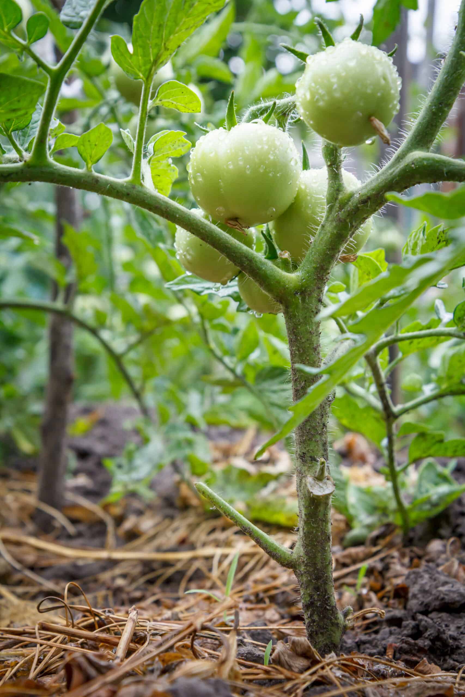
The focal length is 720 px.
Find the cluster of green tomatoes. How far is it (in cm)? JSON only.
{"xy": [275, 167], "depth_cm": 38.1}
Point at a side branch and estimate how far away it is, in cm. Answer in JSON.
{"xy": [389, 435], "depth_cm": 54.6}
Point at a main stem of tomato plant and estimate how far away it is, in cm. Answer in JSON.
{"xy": [309, 496], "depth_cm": 40.0}
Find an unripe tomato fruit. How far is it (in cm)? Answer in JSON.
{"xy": [245, 173], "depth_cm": 37.7}
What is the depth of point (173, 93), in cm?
40.3
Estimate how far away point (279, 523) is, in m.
0.68
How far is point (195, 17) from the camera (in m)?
0.37
